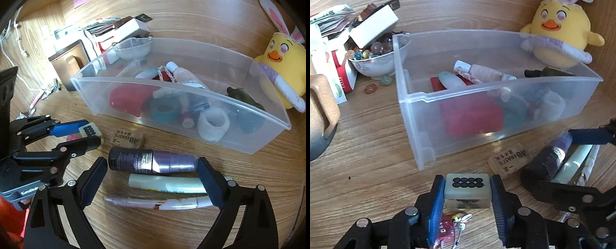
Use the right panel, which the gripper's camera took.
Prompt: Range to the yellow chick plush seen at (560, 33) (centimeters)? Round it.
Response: 26 cm.

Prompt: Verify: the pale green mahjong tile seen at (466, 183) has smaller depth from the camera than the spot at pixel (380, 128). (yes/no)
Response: Yes.

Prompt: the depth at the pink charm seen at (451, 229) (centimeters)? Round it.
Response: 10 cm.

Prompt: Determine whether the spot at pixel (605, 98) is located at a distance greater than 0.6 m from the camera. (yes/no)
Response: No.

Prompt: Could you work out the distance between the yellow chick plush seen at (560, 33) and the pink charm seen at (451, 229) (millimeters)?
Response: 370 mm.

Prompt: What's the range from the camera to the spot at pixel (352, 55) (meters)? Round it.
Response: 0.19 m.

